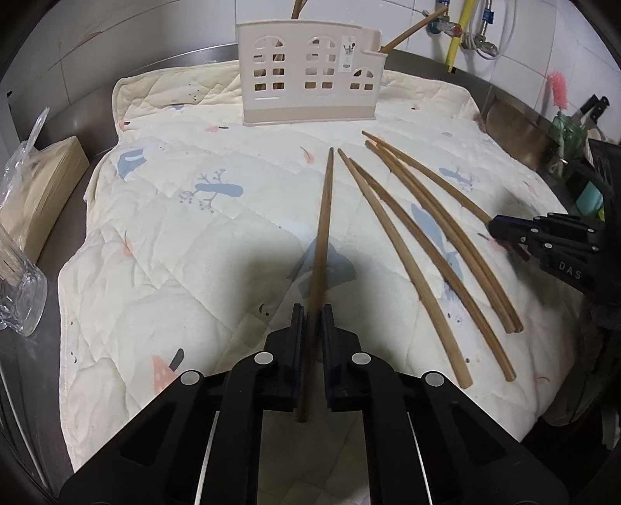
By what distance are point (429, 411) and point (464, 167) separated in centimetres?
29.8

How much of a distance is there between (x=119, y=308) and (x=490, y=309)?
0.837 ft

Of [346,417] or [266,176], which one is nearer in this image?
[346,417]

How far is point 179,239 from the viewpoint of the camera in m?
0.156

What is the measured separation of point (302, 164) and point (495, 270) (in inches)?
7.80

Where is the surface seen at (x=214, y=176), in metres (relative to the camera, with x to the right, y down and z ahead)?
(-0.092, -0.069, 0.202)

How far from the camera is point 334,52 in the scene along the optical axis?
0.212 meters

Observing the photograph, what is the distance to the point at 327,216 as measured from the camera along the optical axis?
0.178 m

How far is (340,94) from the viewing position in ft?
0.863

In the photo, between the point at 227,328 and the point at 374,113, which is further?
the point at 374,113

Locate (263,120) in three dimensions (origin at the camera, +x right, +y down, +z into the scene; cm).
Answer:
(-6.4, -16.9, 27.3)

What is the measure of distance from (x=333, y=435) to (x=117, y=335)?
0.460ft

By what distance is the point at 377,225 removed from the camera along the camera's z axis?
0.176 m

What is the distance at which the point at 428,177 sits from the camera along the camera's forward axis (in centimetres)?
22.2

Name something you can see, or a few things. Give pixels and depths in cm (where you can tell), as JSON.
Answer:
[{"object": "wooden chopstick", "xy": [324, 225], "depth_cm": 17.2}, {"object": "bagged pale block", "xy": [35, 186]}, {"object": "beige utensil holder", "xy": [308, 74], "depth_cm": 23.2}, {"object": "quilted mat", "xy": [186, 232], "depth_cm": 16.0}]

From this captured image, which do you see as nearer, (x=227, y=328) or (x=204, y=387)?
(x=204, y=387)

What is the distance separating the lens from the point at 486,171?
25.4 centimetres

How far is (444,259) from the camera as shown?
0.155m
